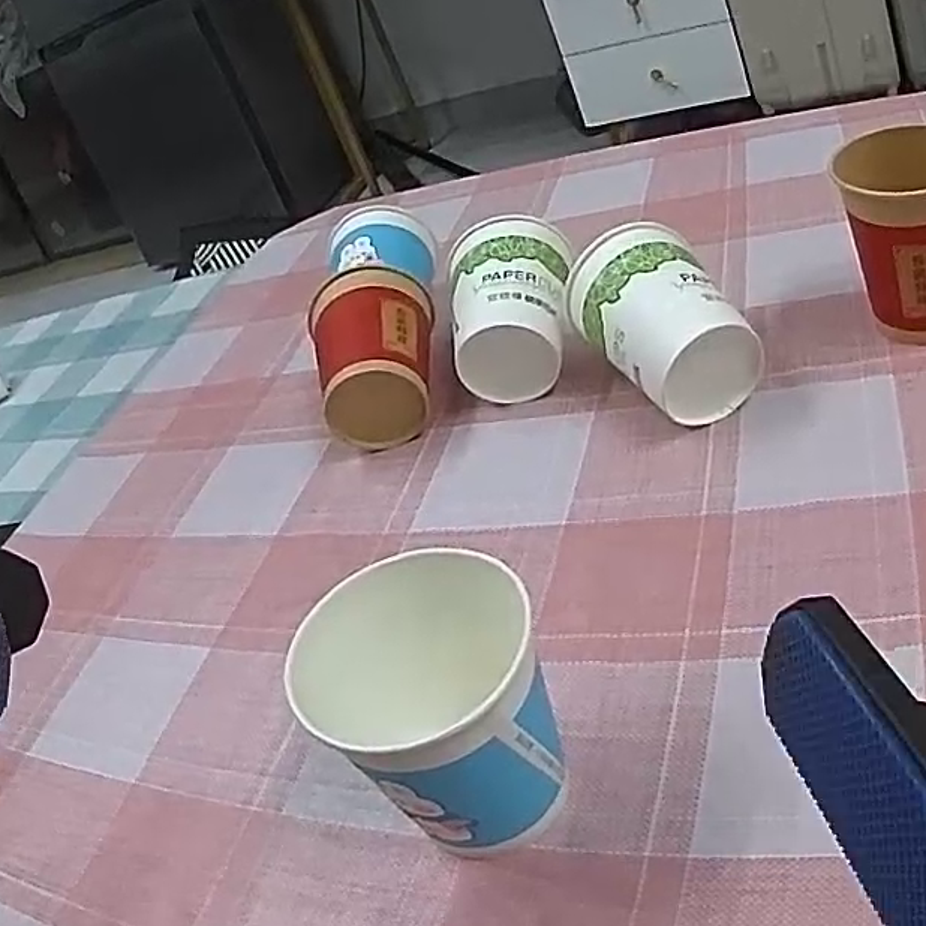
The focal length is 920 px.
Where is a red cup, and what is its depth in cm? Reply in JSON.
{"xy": [372, 321], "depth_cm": 48.4}
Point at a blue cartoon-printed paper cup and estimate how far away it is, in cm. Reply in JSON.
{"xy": [414, 666], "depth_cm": 28.5}
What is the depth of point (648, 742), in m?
0.278
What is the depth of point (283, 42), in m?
2.128
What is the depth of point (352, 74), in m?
2.312
